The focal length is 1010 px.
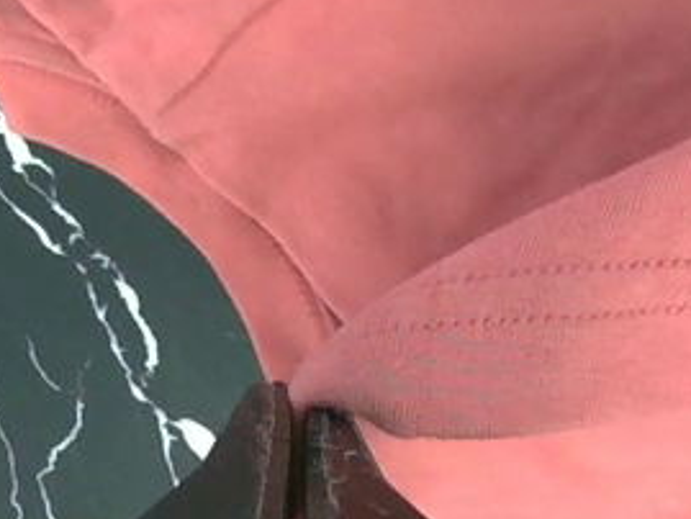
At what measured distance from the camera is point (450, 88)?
0.719 feet

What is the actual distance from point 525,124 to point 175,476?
140mm

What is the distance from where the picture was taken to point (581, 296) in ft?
0.500

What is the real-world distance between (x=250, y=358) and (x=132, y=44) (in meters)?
0.084

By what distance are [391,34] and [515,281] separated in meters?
0.088

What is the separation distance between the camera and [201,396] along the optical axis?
0.885 feet

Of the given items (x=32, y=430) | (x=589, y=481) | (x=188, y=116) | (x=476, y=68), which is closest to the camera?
(x=589, y=481)

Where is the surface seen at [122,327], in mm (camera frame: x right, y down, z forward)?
(-61, 19, 273)

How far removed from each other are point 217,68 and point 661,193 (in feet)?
0.382

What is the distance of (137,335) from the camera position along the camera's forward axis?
0.272 meters

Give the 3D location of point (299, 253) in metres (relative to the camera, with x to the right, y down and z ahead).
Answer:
(-0.011, -0.001, 0.235)

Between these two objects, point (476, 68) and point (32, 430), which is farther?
point (32, 430)

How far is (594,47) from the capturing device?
0.208m

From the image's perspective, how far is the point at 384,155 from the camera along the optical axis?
226mm

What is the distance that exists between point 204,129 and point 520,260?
0.354 ft

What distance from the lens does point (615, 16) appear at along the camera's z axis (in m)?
0.205

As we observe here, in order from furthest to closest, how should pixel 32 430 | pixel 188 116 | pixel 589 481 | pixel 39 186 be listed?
pixel 32 430
pixel 39 186
pixel 188 116
pixel 589 481

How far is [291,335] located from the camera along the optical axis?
0.242 m

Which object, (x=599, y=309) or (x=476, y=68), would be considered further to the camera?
(x=476, y=68)

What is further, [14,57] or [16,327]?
[16,327]

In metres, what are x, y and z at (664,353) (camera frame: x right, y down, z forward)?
(0.049, 0.015, 0.157)

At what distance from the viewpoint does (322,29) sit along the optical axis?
0.225 meters
